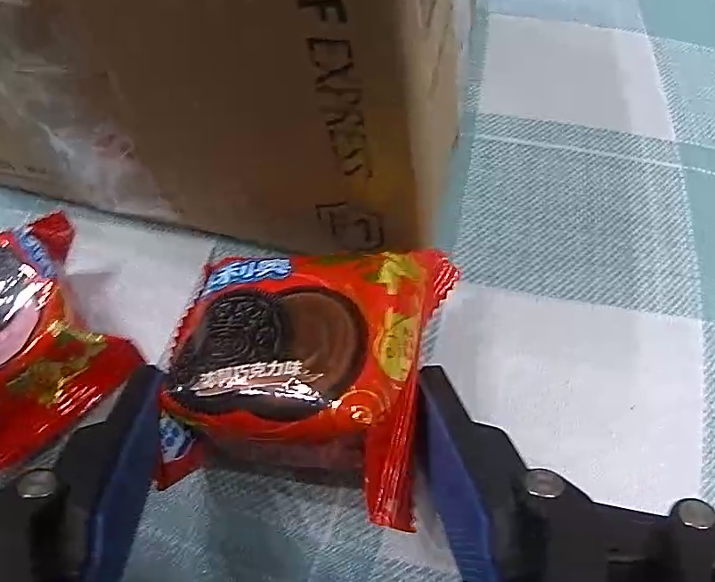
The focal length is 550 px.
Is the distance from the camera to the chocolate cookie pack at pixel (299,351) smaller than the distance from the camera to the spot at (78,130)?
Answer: yes
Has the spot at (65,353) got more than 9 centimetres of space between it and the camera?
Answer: yes
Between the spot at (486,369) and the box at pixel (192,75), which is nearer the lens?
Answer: It looks like the box at pixel (192,75) is nearer.
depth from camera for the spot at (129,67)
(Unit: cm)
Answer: The depth is 12.3 centimetres.
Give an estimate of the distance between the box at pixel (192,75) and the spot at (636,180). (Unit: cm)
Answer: Around 15.8 centimetres, point to point.
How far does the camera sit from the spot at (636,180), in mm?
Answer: Close to 183 millimetres.
